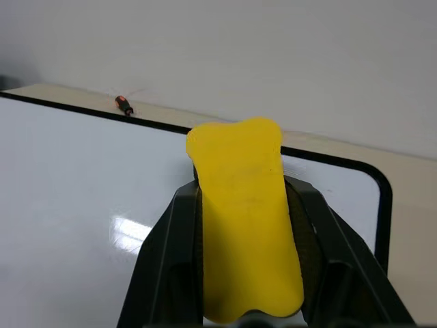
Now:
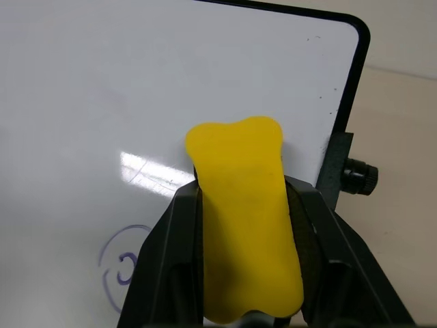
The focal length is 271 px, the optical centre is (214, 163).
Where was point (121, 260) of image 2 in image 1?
out of view
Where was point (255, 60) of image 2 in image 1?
hidden
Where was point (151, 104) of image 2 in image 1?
hidden
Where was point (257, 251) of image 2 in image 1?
moved
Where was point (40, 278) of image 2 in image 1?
out of view
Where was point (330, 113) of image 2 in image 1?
hidden
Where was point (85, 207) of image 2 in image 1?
out of view
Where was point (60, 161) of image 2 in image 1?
out of view
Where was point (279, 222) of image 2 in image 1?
moved
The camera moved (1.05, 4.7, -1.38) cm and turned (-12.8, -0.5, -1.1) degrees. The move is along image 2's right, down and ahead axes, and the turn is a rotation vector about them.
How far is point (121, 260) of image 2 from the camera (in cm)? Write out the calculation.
Match in image 1: out of view, so can't triangulate
Depth by eye ≈ 11.7 cm
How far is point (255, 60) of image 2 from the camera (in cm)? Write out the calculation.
Match in image 1: hidden, so can't triangulate
Depth by eye ≈ 13.8 cm
